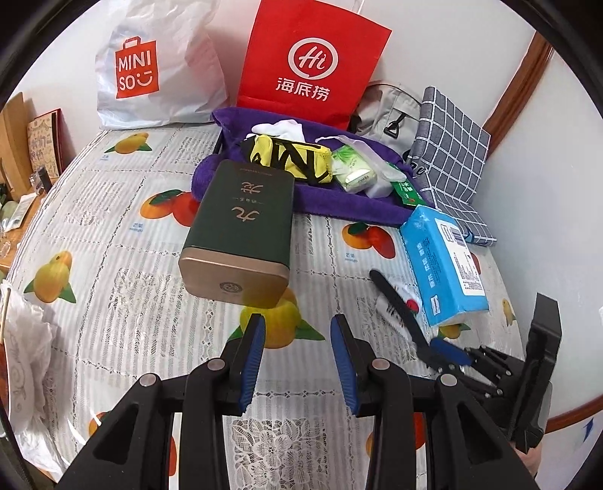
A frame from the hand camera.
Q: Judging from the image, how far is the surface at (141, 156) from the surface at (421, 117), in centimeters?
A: 49.5
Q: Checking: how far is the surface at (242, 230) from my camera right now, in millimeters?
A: 164
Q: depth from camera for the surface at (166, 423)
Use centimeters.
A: 5.6
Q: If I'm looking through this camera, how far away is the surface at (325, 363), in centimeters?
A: 19.1
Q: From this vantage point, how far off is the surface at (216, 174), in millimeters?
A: 191
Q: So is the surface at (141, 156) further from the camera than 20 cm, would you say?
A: yes
